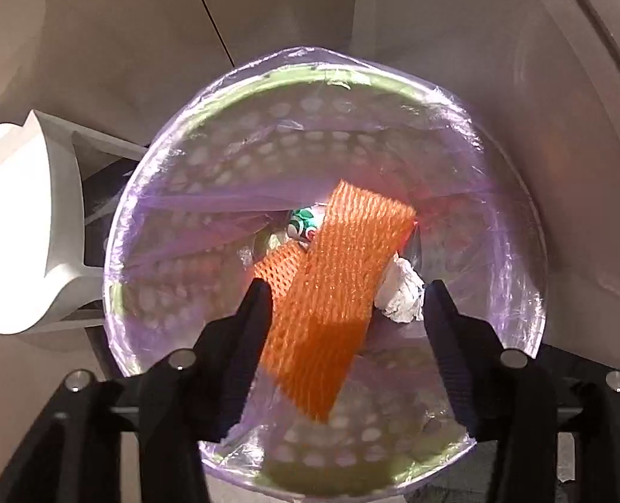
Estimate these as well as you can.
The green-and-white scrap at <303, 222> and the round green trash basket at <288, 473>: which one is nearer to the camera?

The round green trash basket.

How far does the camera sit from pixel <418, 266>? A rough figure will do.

34cm.

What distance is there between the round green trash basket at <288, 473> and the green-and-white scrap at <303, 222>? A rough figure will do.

24cm.

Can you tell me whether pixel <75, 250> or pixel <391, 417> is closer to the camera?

Pixel <391, 417>.

